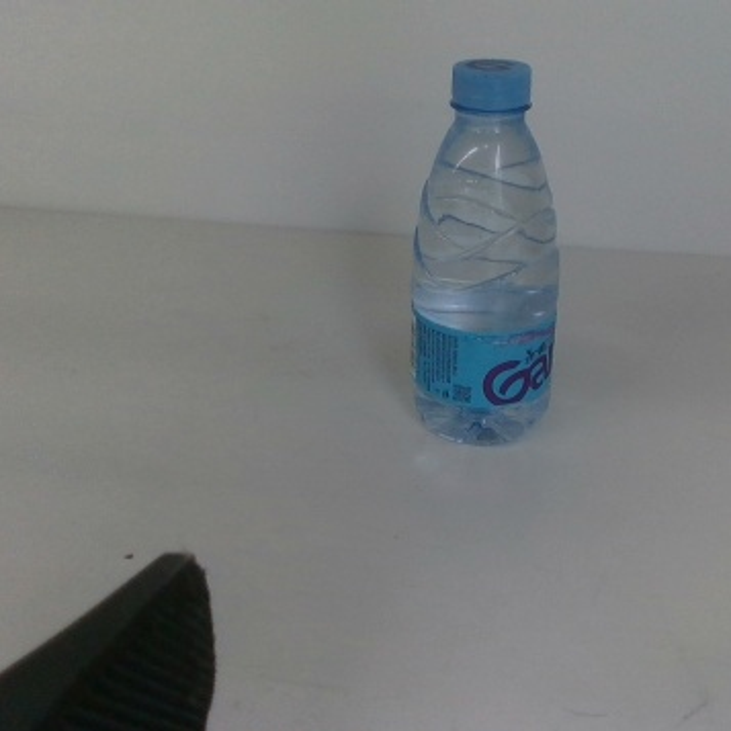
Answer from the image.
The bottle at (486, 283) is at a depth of 15.1 in.
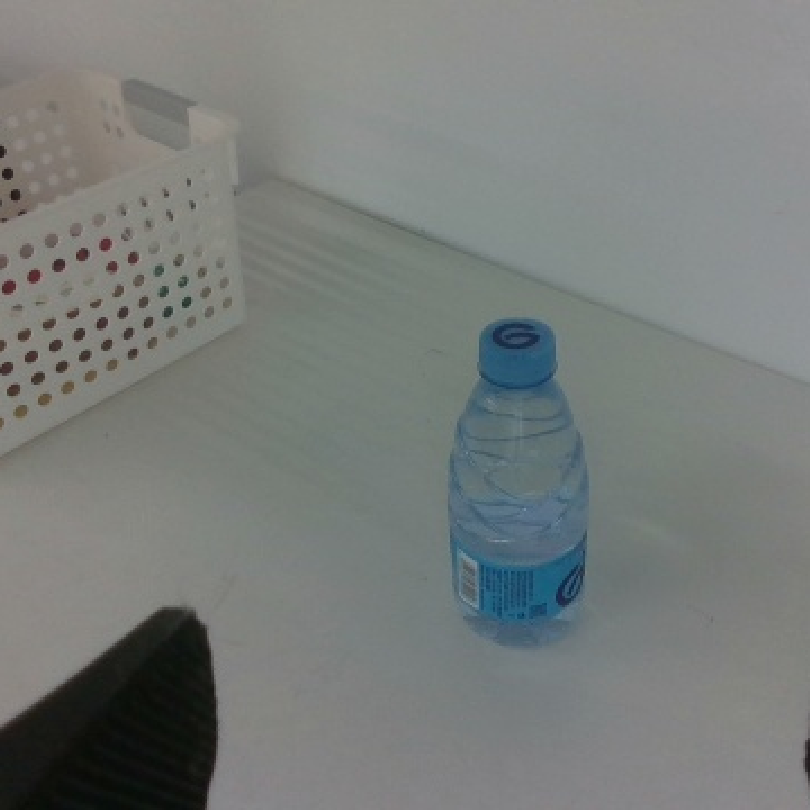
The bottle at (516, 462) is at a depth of 17.0 in.
